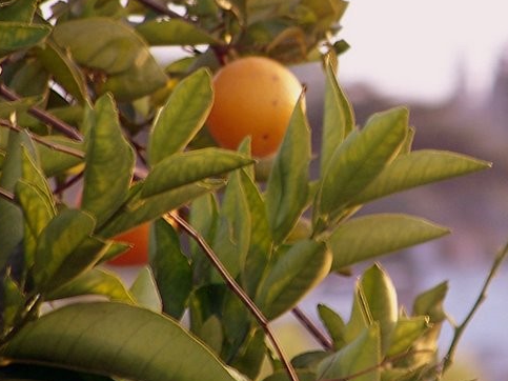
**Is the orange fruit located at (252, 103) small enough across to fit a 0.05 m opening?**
No

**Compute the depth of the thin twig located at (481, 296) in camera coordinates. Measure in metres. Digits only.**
1.193

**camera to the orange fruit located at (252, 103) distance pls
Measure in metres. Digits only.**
1.468

